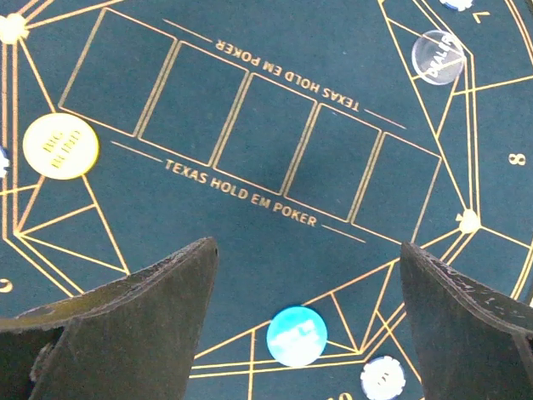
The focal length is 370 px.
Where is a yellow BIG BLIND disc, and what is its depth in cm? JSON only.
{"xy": [61, 146], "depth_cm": 27.9}
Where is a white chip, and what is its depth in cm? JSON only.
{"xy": [382, 374], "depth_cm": 32.2}
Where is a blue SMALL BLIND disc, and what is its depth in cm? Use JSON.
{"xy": [297, 338], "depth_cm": 30.7}
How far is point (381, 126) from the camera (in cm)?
33.1
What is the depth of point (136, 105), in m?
0.294
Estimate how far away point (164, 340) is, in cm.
10.1
